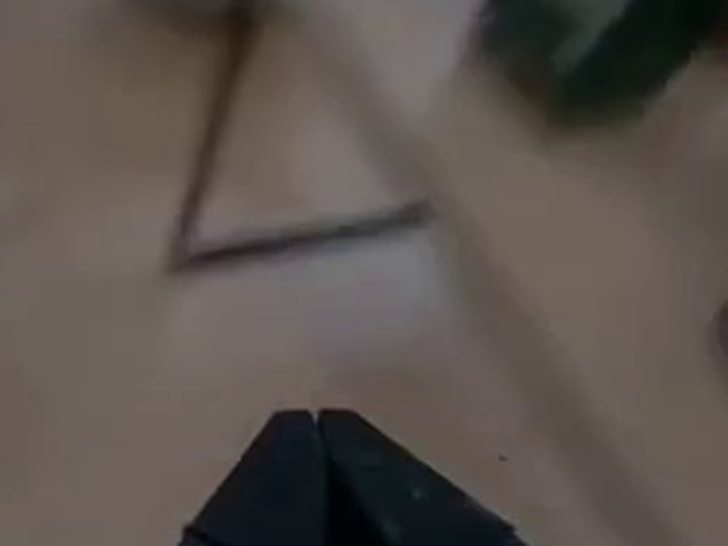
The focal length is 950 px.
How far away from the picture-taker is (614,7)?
0.746 ft

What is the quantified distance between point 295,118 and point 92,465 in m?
0.218

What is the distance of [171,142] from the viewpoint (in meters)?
0.431

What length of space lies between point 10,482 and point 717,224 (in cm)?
23.1

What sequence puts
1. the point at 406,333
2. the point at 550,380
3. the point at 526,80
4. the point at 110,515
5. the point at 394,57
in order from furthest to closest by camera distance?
the point at 406,333
the point at 110,515
the point at 394,57
the point at 526,80
the point at 550,380

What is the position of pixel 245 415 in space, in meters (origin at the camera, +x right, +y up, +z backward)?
(-0.045, -0.054, -0.353)

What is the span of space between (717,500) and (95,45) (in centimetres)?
35.3

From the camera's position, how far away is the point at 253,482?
0.271 feet

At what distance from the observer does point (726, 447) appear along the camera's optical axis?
0.223 metres

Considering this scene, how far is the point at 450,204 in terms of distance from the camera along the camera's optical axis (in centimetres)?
24.7

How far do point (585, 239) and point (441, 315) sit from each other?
171mm

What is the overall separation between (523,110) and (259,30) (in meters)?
0.279

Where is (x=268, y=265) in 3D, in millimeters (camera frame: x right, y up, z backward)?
(-42, 3, -405)

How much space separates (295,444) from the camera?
9.4 centimetres

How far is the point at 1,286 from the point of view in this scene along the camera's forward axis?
13.77 inches

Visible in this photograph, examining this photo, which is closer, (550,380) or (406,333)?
(550,380)

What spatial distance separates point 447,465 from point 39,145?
0.716 ft

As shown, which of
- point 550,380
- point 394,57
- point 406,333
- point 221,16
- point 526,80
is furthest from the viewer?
point 221,16

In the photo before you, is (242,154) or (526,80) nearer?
(526,80)

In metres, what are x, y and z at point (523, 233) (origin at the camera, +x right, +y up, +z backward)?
(0.039, 0.010, -0.248)

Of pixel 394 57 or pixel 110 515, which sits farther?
pixel 110 515

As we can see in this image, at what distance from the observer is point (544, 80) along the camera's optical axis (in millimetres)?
248

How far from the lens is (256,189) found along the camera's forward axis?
0.431 metres
